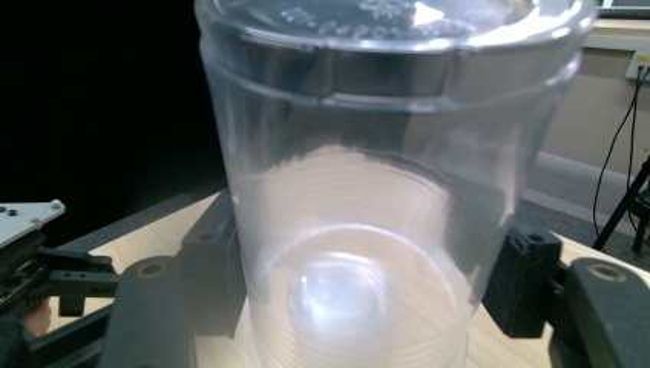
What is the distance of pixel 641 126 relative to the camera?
1101 millimetres

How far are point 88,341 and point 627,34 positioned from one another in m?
1.520

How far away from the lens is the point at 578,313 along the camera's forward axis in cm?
6.0

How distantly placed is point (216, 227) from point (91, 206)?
91.7 cm

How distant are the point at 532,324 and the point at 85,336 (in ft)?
0.309

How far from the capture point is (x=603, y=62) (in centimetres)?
115.0

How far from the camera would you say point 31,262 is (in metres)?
0.251

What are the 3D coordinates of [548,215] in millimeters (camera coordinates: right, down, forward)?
(947, 129, 1394)

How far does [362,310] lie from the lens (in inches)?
2.74

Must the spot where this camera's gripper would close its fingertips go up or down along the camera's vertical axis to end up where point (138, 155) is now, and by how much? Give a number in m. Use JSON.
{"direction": "up", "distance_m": 0.084}

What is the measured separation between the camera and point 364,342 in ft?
0.234

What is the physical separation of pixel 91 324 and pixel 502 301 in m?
0.088

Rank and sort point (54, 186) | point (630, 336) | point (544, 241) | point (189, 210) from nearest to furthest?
point (630, 336)
point (544, 241)
point (189, 210)
point (54, 186)

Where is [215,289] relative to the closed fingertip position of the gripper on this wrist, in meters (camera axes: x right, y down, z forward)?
(-0.033, 0.015, -0.037)

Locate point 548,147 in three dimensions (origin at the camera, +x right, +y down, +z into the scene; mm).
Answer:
(956, -157, 1406)

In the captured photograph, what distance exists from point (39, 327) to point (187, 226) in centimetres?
24.3

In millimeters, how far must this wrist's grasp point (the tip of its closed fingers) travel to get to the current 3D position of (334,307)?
47

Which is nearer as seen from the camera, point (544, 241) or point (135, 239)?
point (544, 241)

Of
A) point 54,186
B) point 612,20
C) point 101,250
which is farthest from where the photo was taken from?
point 612,20

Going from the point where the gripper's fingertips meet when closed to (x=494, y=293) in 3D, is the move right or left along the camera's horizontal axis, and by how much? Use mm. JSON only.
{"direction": "right", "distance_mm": 34}

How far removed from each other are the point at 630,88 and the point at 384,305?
1.511 meters

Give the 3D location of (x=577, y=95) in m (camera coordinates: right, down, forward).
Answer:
(0.959, -0.337, 1.248)

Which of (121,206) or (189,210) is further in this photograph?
(121,206)

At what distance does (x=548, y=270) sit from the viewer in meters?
0.073

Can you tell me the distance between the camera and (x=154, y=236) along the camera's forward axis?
0.483m

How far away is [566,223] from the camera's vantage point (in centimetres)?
134.8

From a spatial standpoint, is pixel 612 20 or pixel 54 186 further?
pixel 612 20
